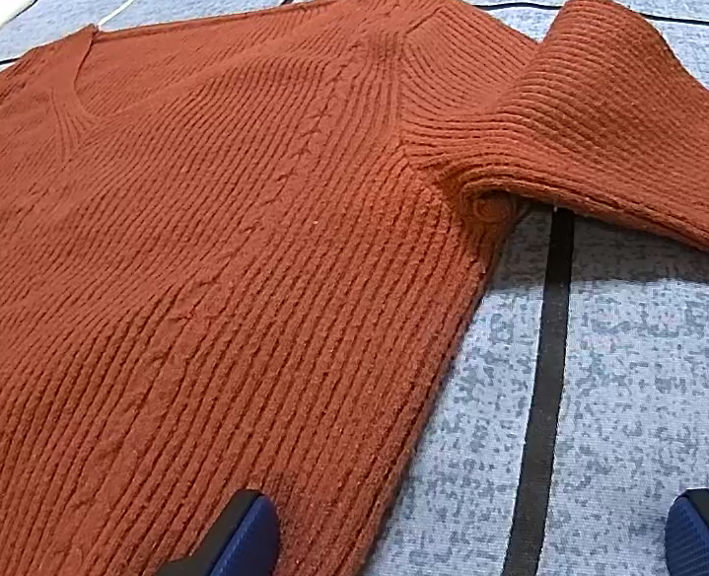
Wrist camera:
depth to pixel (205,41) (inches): 12
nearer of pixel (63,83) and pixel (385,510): pixel (385,510)
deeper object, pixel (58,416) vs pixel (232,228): pixel (232,228)
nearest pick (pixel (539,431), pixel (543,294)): pixel (539,431)
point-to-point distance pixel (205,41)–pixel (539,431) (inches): 11
